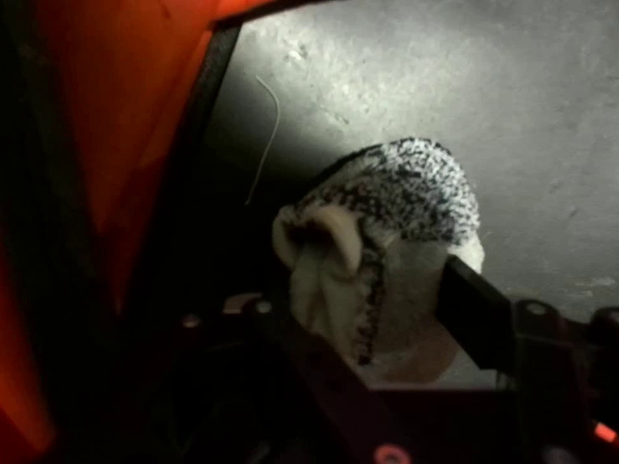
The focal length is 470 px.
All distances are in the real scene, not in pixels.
the spot at pixel (423, 19) distance from the spot at pixel (87, 48): 12 cm
the spot at pixel (227, 36) distance from the spot at pixel (447, 60): 9 cm
depth at the spot at pixel (566, 311): 22 cm
the spot at pixel (87, 48) observed depth: 13 cm
the spot at pixel (423, 19) distance from viewpoint: 19 cm
